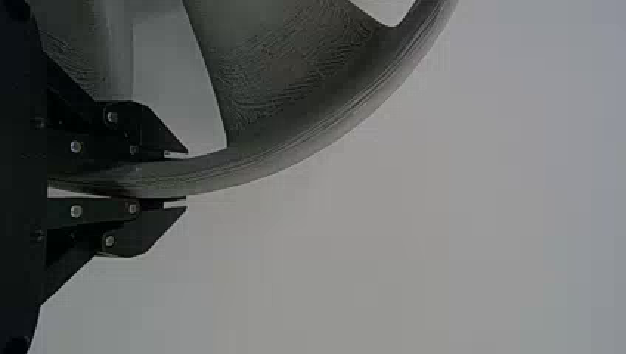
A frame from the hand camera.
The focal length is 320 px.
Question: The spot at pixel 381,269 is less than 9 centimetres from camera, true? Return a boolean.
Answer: false

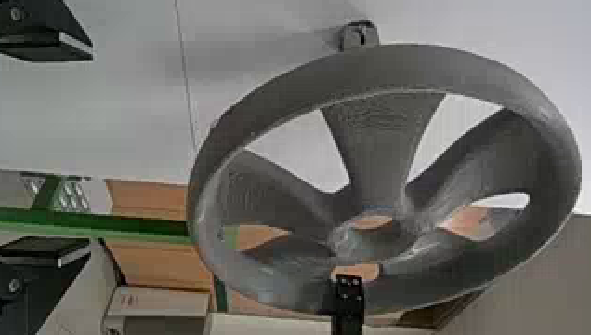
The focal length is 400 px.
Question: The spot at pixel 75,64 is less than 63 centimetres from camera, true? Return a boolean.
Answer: true

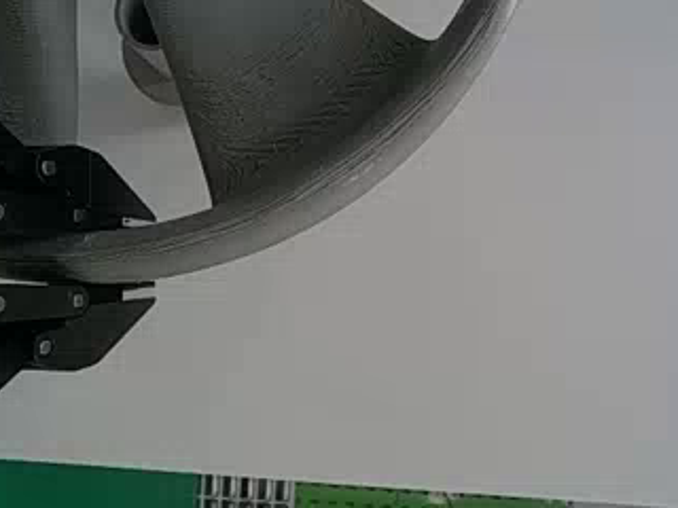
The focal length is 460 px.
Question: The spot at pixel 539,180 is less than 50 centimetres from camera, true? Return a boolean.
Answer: true

